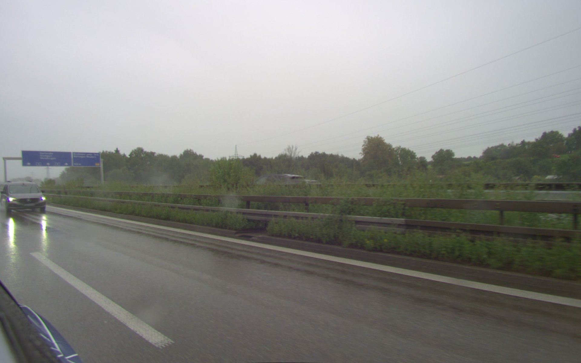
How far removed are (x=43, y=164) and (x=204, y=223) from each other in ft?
285

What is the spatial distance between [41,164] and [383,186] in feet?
302

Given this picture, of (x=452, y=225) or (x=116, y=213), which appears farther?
(x=116, y=213)

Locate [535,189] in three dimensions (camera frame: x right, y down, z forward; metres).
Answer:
(4.80, 0.16, 5.82)

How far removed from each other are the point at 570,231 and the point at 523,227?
57 centimetres

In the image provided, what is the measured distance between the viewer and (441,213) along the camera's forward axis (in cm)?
613

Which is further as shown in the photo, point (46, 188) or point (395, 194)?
point (46, 188)

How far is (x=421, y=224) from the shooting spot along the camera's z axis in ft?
19.5

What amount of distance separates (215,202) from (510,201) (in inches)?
329

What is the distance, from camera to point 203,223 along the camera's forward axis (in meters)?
10.3

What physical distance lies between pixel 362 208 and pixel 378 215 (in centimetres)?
39

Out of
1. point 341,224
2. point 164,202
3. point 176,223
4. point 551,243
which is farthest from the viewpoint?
point 164,202

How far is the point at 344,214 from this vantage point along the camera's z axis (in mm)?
7978

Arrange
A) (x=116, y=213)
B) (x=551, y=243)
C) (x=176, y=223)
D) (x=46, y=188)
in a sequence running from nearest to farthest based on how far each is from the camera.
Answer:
(x=551, y=243)
(x=176, y=223)
(x=116, y=213)
(x=46, y=188)

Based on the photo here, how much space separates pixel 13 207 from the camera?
19095 millimetres

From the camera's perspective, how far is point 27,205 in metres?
19.8

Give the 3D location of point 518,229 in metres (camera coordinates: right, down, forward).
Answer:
(3.82, 0.78, 4.96)

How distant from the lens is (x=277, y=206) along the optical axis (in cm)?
1070

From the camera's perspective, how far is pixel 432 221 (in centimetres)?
578

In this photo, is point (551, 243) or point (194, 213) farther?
point (194, 213)

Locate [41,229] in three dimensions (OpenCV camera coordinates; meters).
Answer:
(-8.44, 1.65, 10.41)

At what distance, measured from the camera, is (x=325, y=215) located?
745 cm

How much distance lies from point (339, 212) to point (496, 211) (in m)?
3.24
